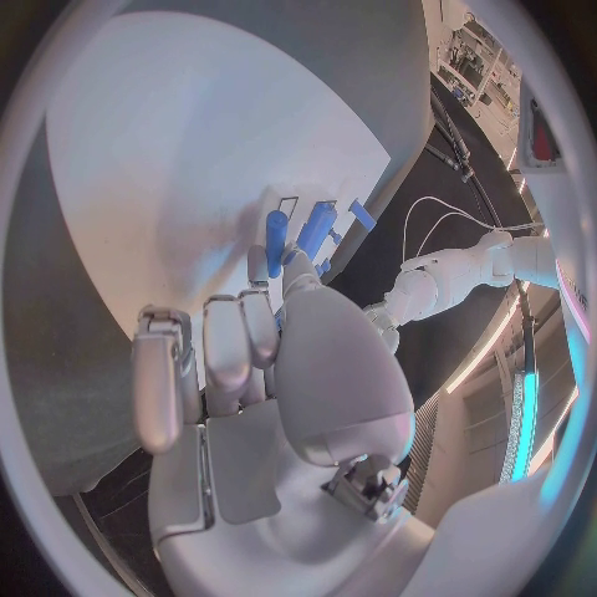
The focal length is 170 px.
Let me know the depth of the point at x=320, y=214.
The camera is 0.129 m from the point at x=320, y=214.

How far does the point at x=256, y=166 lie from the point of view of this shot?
About 0.083 m.

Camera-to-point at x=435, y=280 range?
About 0.273 m.

